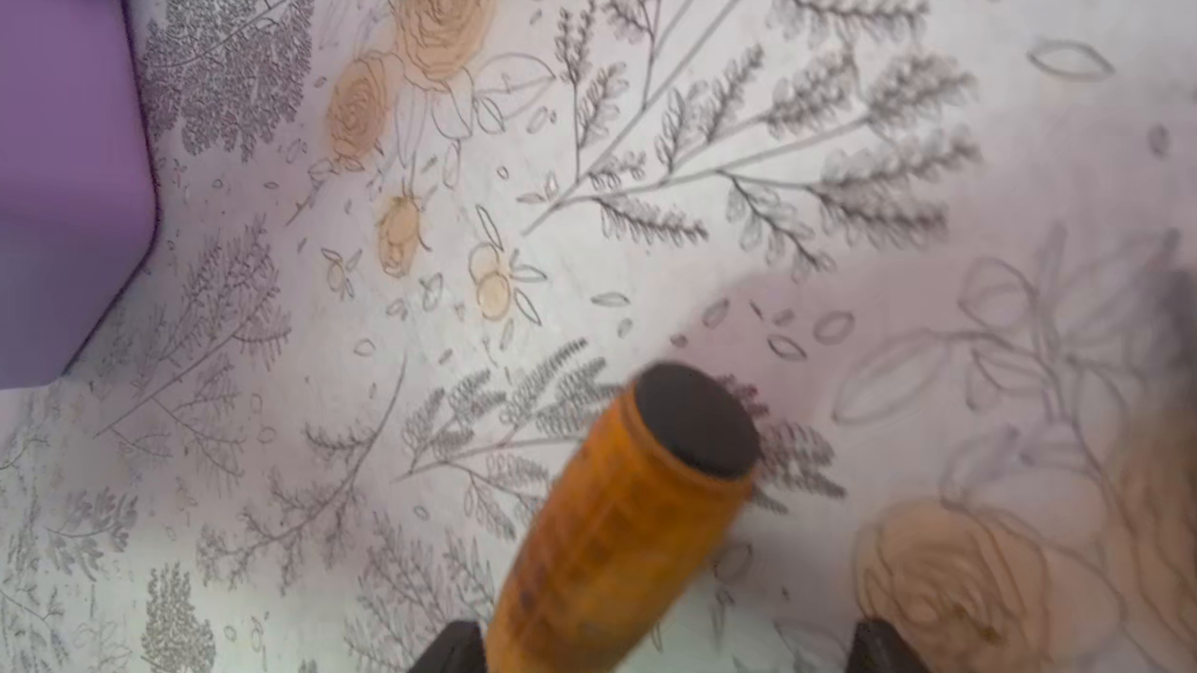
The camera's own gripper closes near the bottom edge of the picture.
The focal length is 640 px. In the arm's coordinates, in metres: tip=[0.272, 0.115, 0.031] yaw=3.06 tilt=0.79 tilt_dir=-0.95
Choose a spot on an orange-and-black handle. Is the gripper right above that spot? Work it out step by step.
Orange-and-black handle: at (653, 486)
Going straight down, the gripper lands at: (722, 616)
Offset right in the image ≈ 0.004 m
Offset up in the image ≈ 0.025 m
Image right, in the arm's axes = (cos(yaw), sin(yaw)) = (cos(3.06), sin(3.06)) = (-0.997, 0.082)
Image up, in the arm's axes = (-sin(yaw), cos(yaw)) = (-0.082, -0.997)
Move = offset right * image right + offset up * image up = 0.004 * (-0.997, 0.082) + 0.025 * (-0.082, -0.997) = (-0.006, -0.025) m
New position = tip + move = (0.272, 0.115) + (-0.006, -0.025) = (0.266, 0.090) m
Length of the move = sqrt((-0.006)^2 + (-0.025)^2) = 0.026 m
Lined up (within 0.02 m)? 0.026 >= 0.02, so no
